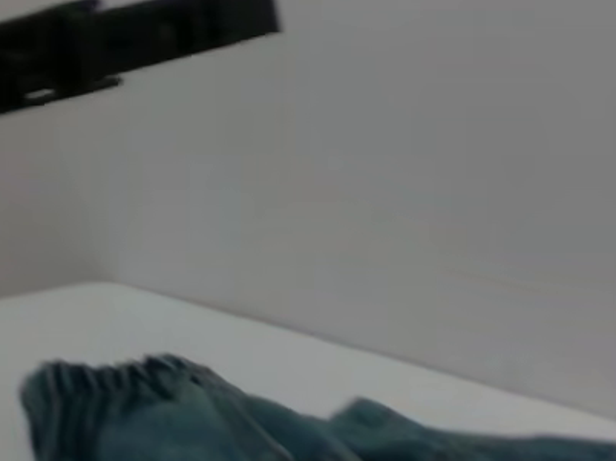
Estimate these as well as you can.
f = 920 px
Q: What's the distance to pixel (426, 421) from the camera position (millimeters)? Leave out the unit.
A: 496
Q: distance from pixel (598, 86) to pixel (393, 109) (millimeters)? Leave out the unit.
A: 130
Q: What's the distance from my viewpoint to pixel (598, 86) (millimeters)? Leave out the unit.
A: 471
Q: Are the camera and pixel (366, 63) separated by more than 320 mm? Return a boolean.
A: True
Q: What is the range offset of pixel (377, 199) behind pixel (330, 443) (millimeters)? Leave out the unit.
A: 351
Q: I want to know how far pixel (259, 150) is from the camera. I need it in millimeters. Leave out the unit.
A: 649
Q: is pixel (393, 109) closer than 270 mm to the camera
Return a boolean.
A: False
